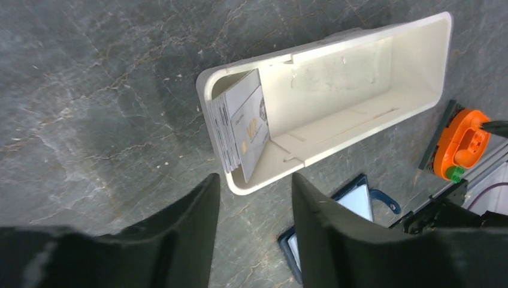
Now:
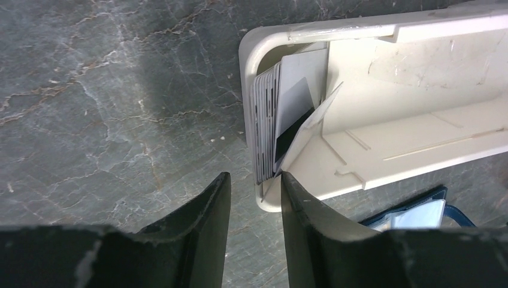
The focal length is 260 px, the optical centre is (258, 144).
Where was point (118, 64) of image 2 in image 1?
[71, 118]
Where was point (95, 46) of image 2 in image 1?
[50, 107]
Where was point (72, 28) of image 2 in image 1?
[30, 96]
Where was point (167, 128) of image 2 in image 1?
[118, 162]
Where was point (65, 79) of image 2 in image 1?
[26, 135]
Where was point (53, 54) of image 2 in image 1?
[15, 118]
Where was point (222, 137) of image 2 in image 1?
[166, 163]
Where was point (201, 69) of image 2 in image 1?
[138, 112]
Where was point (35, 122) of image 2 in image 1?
[1, 175]
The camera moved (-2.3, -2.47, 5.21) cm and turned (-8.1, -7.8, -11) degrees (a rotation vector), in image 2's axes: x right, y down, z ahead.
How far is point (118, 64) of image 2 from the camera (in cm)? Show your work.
Match in image 1: (71, 118)
Lens distortion: small
Without the rotation = (71, 118) rotated by (8.1, 7.8, 11) degrees = (126, 53)
Shift in y = 53 - 64 = -11 px
Pixels from centre = 53 - 144 = -91 px
Depth = (focal length * move down - pixels from centre * move ahead) / shift = (260 * (-2.47) - (-91) * 5.21) / (-11) = (-642.2 - (-474.11)) / (-11) = -168.09 / (-11) = 15.3 cm
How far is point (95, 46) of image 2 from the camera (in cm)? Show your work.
Match in image 1: (50, 107)
Lens distortion: small
Without the rotation = (50, 107) rotated by (8.1, 7.8, 11) degrees = (109, 40)
Shift in x = 109 - 95 = 14 px
Pixels from centre = 109 - 258 = -149 px
Depth = (focal length * move right - pixels from centre * move ahead) / shift = (260 * (-2.3) - (-149) * 5.21) / 14 = (-598 - (-776.29)) / 14 = 178.29 / 14 = 12.7 cm
